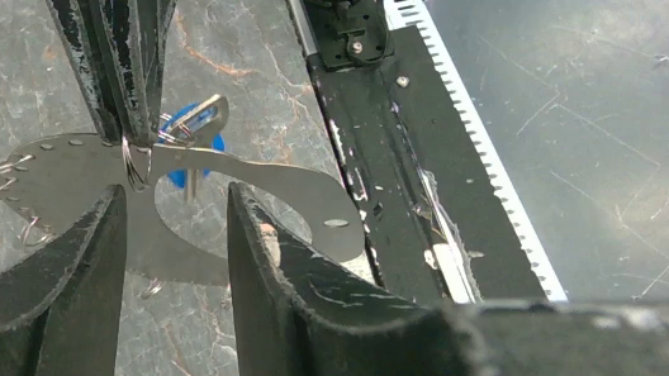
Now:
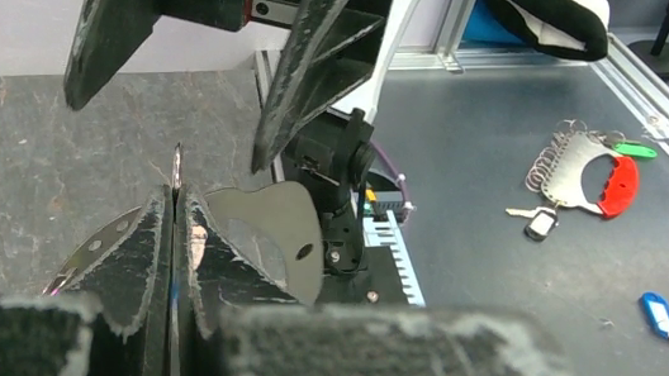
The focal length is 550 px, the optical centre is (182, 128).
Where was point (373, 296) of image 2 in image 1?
[403, 81]
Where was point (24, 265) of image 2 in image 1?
[33, 122]
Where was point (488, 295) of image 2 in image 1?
[529, 56]
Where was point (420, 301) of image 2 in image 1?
[455, 79]
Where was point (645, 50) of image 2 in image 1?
out of view
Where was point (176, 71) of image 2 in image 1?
out of view
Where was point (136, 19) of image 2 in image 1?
moved
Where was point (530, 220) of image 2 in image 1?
out of view
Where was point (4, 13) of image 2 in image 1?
out of view
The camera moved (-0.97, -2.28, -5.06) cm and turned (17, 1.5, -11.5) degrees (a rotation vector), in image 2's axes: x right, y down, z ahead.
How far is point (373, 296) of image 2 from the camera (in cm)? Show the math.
In image 1: (403, 81)
Lens distortion: small
Without the rotation = (403, 81) rotated by (-17, -1.5, 11.5) degrees = (381, 290)
Parallax in x = 381 - 373 = 8 px, too small to triangulate
Depth ~ 55.6 cm
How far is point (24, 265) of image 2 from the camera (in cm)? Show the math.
In image 1: (33, 122)
Lens distortion: small
Without the rotation = (33, 122) rotated by (-17, -1.5, 11.5) degrees = (0, 256)
Parallax in x = 0 - 24 = -24 px
Pixels from centre = 0 - 182 = -182 px
Depth = (focal length * move right - pixels from centre * move ahead) / parallax = (550 * (-0.97) - (-182) * (-5.06)) / (-24) = (-533.5 - 920.92) / (-24) = -1454.42 / (-24) = 60.6 cm
